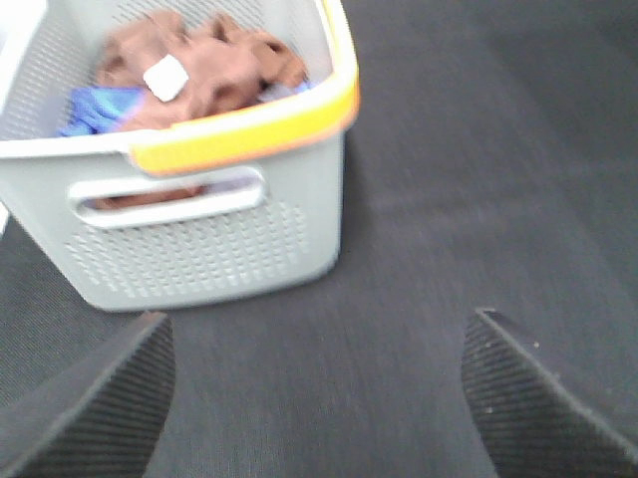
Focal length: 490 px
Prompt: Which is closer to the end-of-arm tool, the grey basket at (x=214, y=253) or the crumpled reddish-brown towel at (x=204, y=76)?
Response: Pretty sure it's the grey basket.

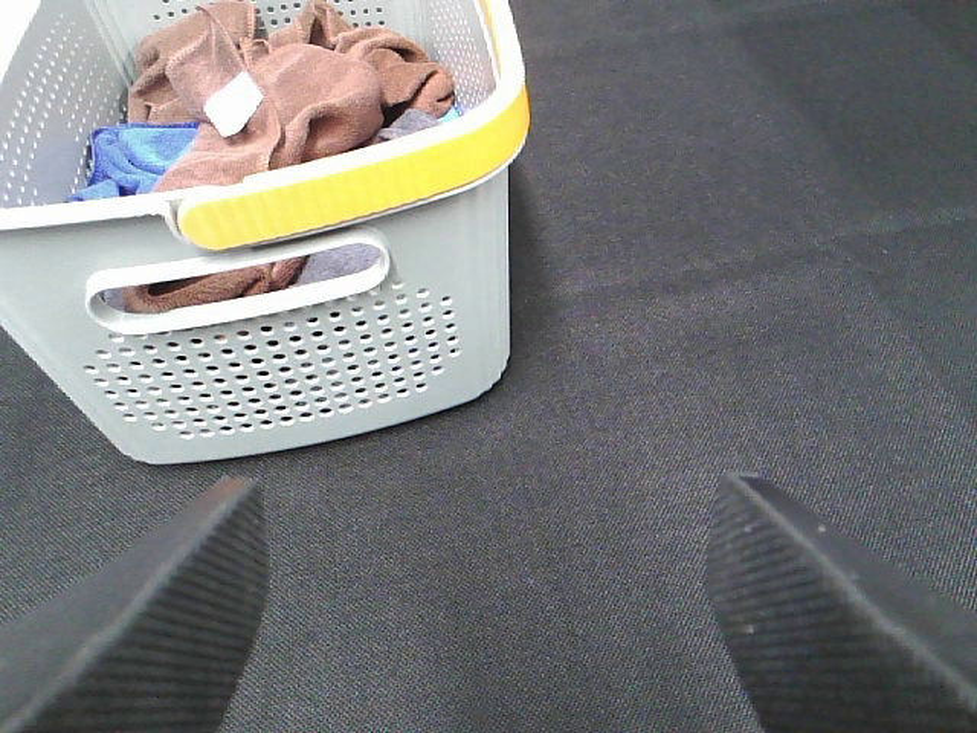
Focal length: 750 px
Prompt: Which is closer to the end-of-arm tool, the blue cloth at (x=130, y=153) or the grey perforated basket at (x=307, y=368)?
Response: Pretty sure it's the grey perforated basket.

